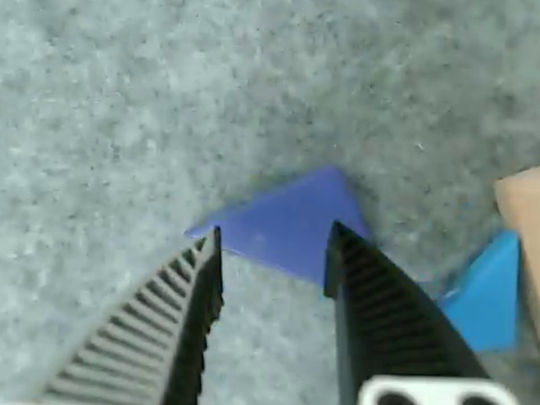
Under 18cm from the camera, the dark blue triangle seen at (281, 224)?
Yes
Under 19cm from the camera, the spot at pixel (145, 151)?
Yes
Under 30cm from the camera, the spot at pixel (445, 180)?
Yes
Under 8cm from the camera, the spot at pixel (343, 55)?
No
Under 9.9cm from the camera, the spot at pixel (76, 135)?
No
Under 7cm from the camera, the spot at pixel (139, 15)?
No
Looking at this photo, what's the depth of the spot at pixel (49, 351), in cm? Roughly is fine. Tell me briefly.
Depth: 15cm.
